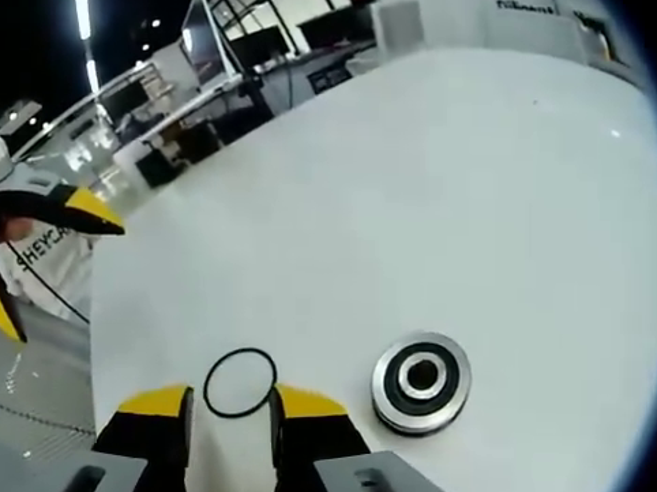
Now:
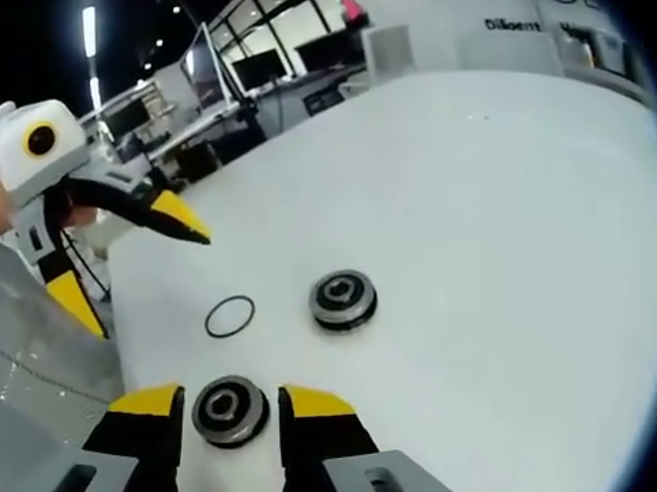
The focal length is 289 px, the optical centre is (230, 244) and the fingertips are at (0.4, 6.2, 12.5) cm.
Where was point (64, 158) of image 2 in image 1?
out of view
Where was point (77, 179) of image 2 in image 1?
[1, 191]
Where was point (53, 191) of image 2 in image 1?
out of view
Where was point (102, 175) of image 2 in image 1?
[24, 183]
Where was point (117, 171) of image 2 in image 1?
[39, 176]
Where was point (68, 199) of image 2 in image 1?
[1, 212]
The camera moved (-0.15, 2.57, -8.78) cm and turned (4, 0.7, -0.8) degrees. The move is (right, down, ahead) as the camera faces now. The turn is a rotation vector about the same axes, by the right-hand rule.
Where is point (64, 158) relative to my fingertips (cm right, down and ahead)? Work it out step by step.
Match in image 1: out of view, so can't triangulate
Depth: about 19.0 cm
Right of the camera: about -12.9 cm
Down from the camera: about -6.7 cm
Offset = (right, down, depth) - fingertips = (-12.9, -6.7, 19.0) - (0.4, 6.2, 12.5) = (-13.3, -12.9, 6.5) cm
Would closing now pinch that exact spot? no
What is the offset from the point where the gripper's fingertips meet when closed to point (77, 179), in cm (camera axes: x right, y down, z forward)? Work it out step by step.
Match in image 1: (1, 191)
Lens distortion: too large to triangulate
Depth: about 20.2 cm
Right of the camera: about -12.2 cm
Down from the camera: about -5.2 cm
Offset = (right, down, depth) - fingertips = (-12.2, -5.2, 20.2) - (0.4, 6.2, 12.5) = (-12.6, -11.4, 7.7) cm
Would closing now pinch that exact spot? no
